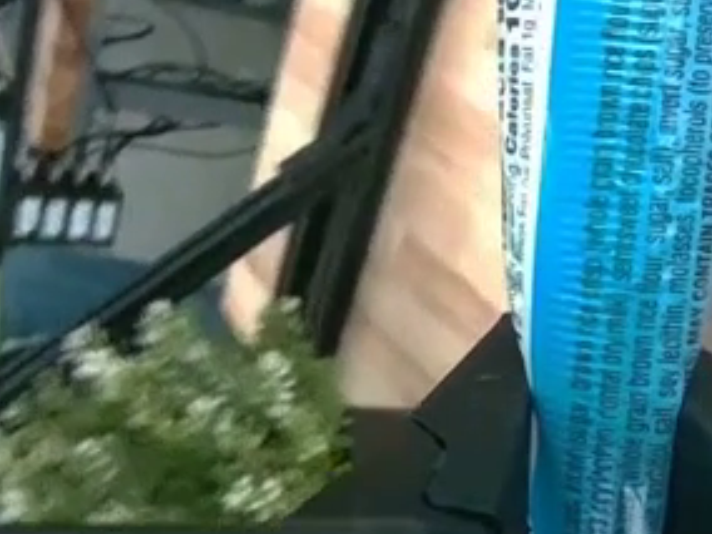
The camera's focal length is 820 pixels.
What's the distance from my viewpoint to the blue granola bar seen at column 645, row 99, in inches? 2.7 inches
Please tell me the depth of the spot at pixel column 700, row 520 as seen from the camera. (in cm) 7.3 centimeters
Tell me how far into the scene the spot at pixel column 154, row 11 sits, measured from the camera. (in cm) 221.3 centimeters
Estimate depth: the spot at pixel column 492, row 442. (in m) 0.070 meters
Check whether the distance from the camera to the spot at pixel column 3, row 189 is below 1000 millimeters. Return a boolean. False
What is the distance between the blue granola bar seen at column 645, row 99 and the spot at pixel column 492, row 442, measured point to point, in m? 0.033 meters
